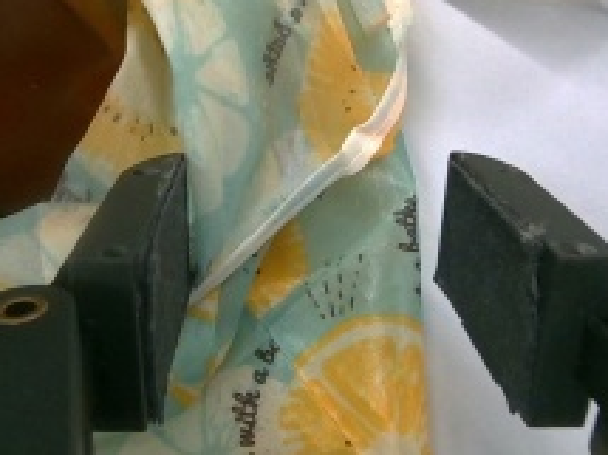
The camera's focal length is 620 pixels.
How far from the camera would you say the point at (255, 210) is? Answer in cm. Estimated at 12.6cm.
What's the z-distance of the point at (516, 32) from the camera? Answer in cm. 16.4cm.
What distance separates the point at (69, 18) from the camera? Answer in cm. I'd estimate 10.1cm.
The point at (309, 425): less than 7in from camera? Yes.
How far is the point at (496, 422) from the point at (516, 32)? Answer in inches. Best guess: 4.0in.
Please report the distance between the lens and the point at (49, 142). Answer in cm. Approximately 12.6cm.
